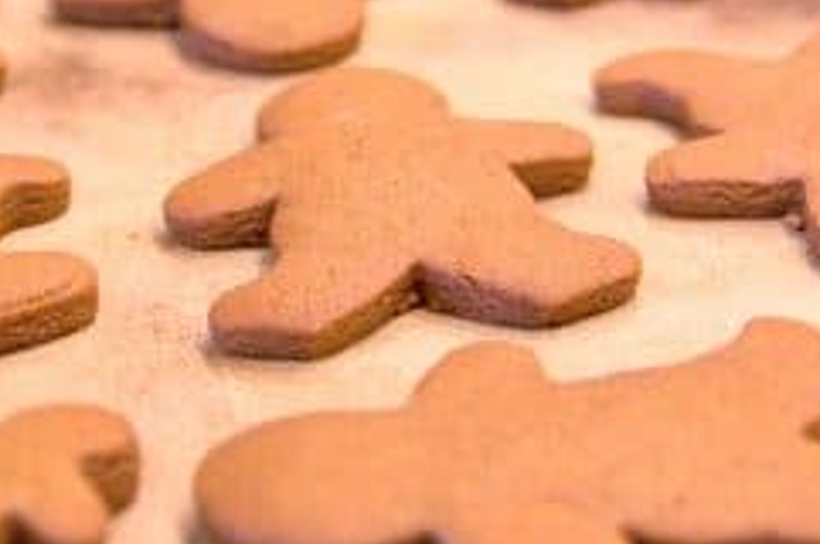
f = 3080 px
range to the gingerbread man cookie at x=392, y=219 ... 53 centimetres
